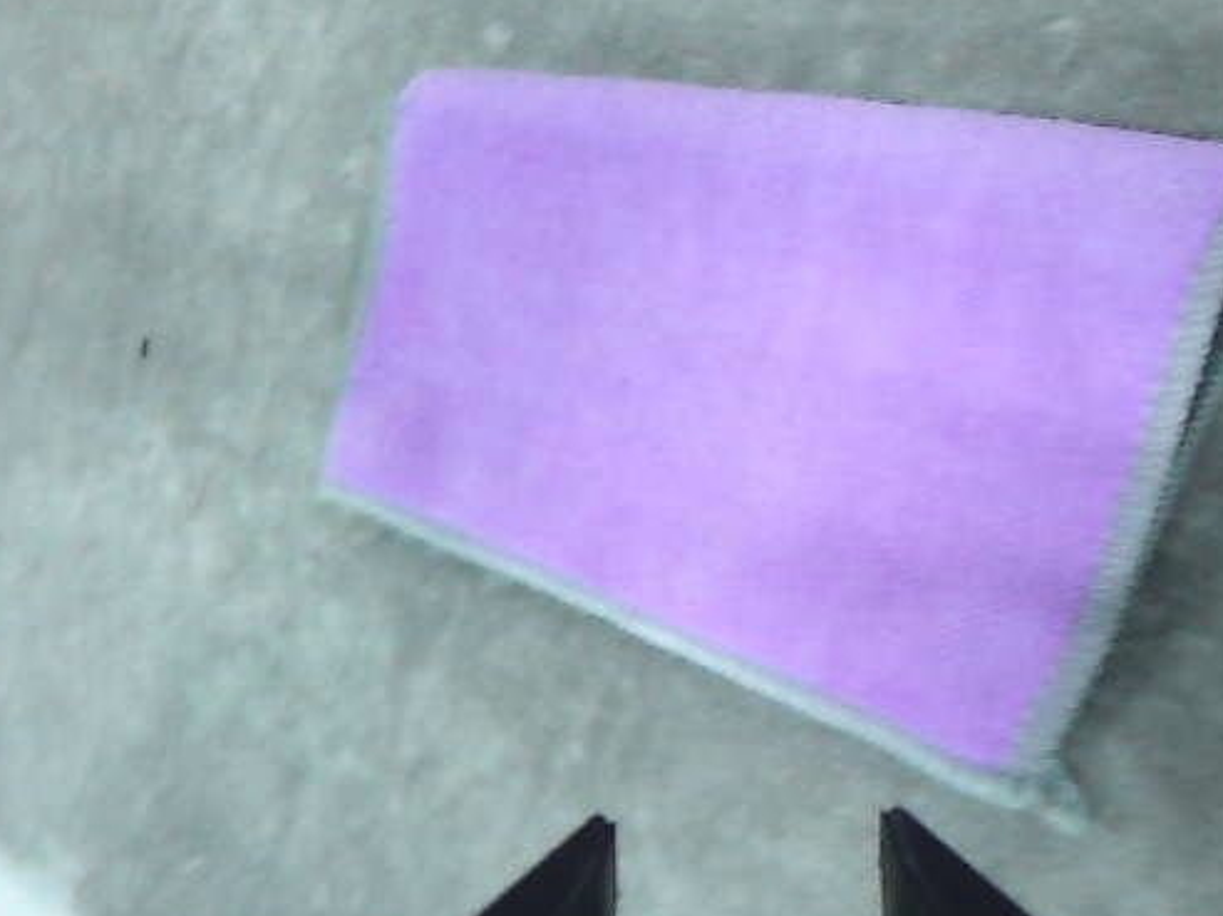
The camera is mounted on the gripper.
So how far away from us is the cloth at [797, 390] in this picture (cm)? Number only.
24.3
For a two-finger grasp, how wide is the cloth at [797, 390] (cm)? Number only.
12.5
